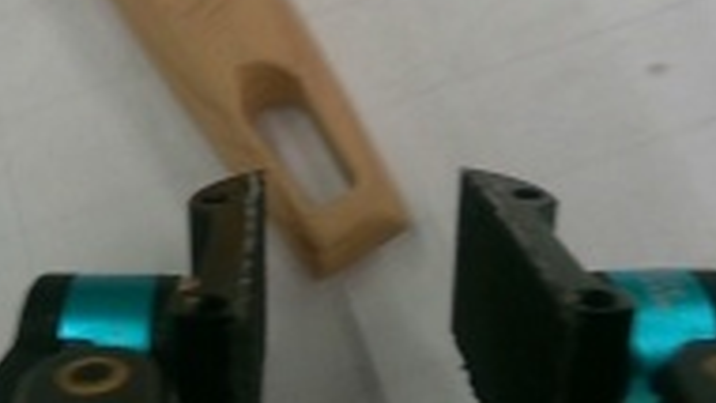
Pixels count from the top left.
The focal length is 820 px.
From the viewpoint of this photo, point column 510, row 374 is 83 millimetres away.
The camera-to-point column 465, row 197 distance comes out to 94 millimetres.
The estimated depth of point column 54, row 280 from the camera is 83 millimetres.
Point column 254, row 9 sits 116 millimetres from the camera.
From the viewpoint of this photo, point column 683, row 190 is 125 millimetres away.
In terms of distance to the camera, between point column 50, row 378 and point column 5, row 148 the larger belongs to point column 5, row 148.
